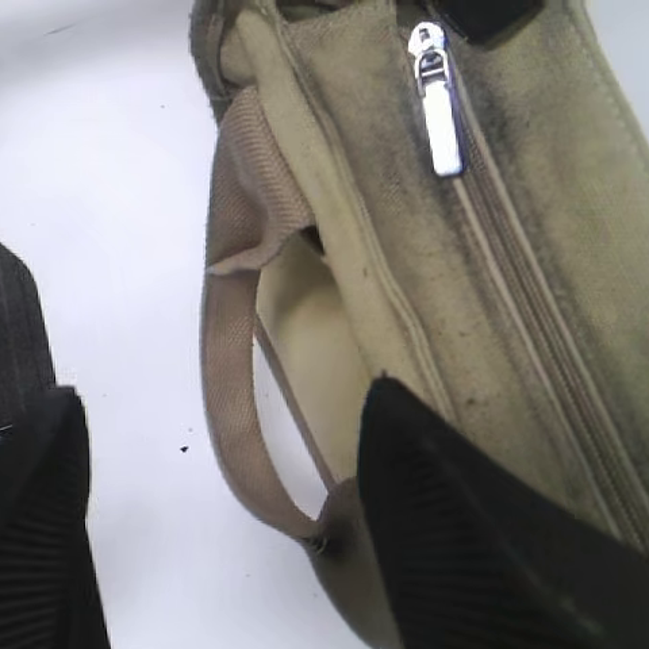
[request] Find: distance between gripper tips and the webbing handle located at (229, 352). Give it in cm. Answer in JSON.
[reply] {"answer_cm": 18.4}
